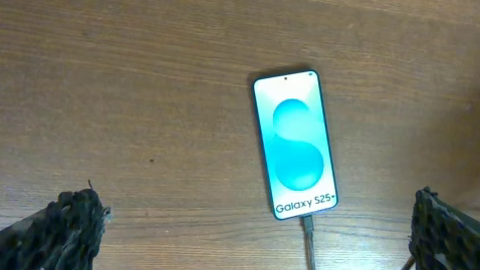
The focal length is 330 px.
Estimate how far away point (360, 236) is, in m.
0.386
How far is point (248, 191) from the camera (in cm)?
36.1
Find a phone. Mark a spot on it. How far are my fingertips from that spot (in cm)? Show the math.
Where the fingertips would meet: at (261, 210), depth: about 9.5 cm
Phone: at (288, 98), depth: about 35.9 cm
Forward = object depth - fingertip depth = 35.9 - 9.5 = 26.4 cm
Right of the fingertips: about 2.8 cm
Down from the fingertips: about -3.0 cm
Distance = sqrt(forward^2 + right^2 + down^2) = sqrt(26.4^2 + 2.8^2 + (-3.0)^2) = 26.7 cm
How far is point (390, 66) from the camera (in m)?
0.393
